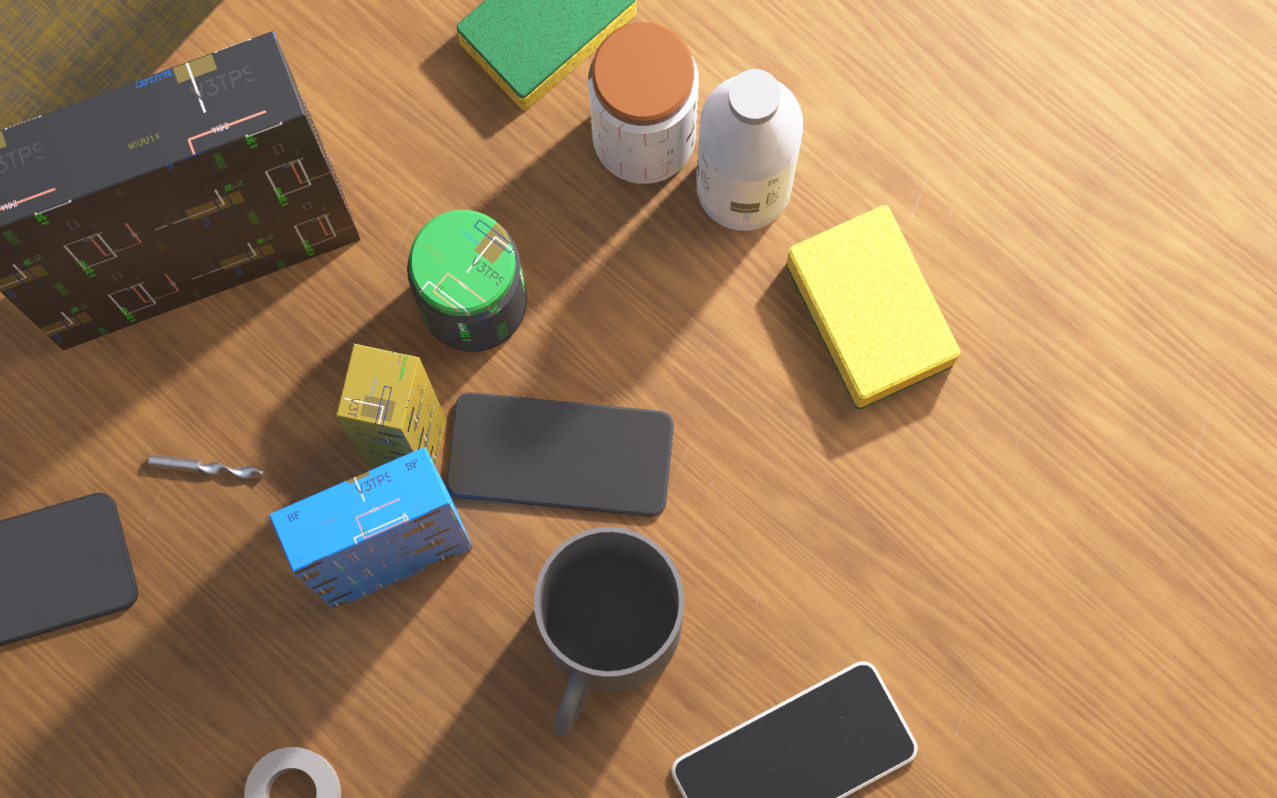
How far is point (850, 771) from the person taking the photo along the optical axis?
63.68 inches

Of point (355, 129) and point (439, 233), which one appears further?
point (355, 129)

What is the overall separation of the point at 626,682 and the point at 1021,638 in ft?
0.84

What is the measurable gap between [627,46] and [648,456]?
10.40 inches

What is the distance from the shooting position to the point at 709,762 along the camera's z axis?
1619 mm

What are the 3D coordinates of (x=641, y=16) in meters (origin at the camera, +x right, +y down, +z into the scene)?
(0.002, -0.254, 1.721)

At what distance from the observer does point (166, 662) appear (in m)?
1.64

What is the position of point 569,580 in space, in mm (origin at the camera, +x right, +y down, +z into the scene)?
(-44, 115, 1646)

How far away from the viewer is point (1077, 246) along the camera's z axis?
1.69 m

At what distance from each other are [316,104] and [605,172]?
0.20 metres

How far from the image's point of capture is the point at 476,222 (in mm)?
1581

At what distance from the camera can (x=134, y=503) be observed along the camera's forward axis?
1.66m

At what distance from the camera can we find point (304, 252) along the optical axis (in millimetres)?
1673

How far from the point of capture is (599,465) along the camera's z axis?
165.6cm

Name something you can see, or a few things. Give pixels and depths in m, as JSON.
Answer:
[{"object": "box", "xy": [165, 194], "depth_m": 1.462}]

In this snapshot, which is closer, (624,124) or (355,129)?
(624,124)

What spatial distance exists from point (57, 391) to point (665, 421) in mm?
393
